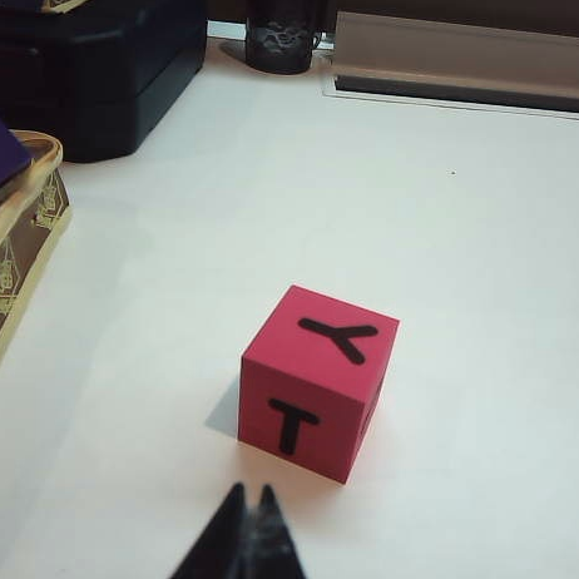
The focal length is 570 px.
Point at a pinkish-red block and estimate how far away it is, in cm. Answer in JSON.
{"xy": [313, 366], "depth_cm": 21.1}
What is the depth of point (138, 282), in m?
0.320
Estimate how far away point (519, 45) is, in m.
0.646
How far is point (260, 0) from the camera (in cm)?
58.7
